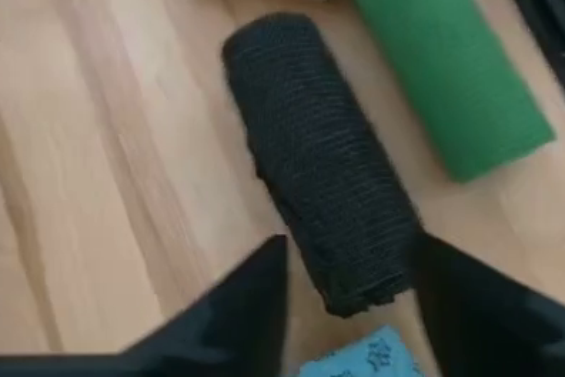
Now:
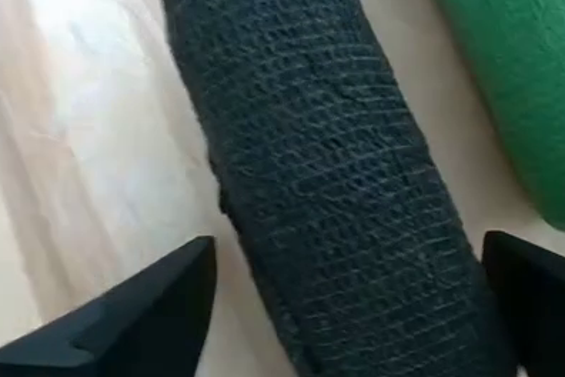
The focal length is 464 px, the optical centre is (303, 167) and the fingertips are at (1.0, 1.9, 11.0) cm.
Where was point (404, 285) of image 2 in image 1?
[365, 201]
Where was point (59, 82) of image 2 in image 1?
[150, 115]
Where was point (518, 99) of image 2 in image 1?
[427, 104]
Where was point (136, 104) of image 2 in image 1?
[197, 126]
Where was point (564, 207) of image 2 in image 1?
[458, 169]
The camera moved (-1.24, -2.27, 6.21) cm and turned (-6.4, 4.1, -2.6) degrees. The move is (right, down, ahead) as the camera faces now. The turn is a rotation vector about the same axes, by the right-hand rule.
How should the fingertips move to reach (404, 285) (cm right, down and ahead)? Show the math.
Match in image 1: (365, 201)
Lens distortion: small
Corrected for the turn = (365, 201) rotated by (6.4, -4.1, 2.6) degrees = (331, 151)
Shift in y = 151 - 285 = -134 px
Pixels from centre = 151 - 167 = -16 px
Depth = (focal length × move down - pixels from centre × move ahead) / shift = (464 × (-2.27) - (-16) × 6.21) / (-134) = (-1053.28 - (-99.36)) / (-134) = -953.92 / (-134) = 7.1 cm
Right of the camera = (x - centre x) × depth / focal length = (404 - 303) × 7.1 / 464 = 1.5 cm
Down from the camera = (y - centre y) × depth / focal length = (285 - 167) × 7.1 / 464 = 1.8 cm
Offset = (right, down, depth) - fingertips = (1.5, 1.8, 7.1) - (1.0, 1.9, 11.0) = (0.5, -0.1, -3.9) cm
Is that point where the fingertips would close? maybe
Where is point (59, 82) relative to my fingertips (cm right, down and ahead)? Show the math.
Match in image 1: (150, 115)
Lens distortion: small
Corrected for the turn = (150, 115) rotated by (6.4, -4.1, 2.6) degrees = (113, 51)
Shift in x = 113 - 59 = 54 px
Pixels from centre = 113 - 303 = -190 px
Depth = (focal length × move right - pixels from centre × move ahead) / shift = (464 × (-1.24) - (-190) × 6.21) / 54 = (-575.36 - (-1179.9)) / 54 = 604.54 / 54 = 11.2 cm
Right of the camera = (x - centre x) × depth / focal length = (59 - 303) × 11.2 / 464 = -5.9 cm
Down from the camera = (y - centre y) × depth / focal length = (82 - 167) × 11.2 / 464 = -2.1 cm
Offset = (right, down, depth) - fingertips = (-5.9, -2.1, 11.2) - (1.0, 1.9, 11.0) = (-6.9, -4.0, 0.2) cm
Is that point where the fingertips would close? no
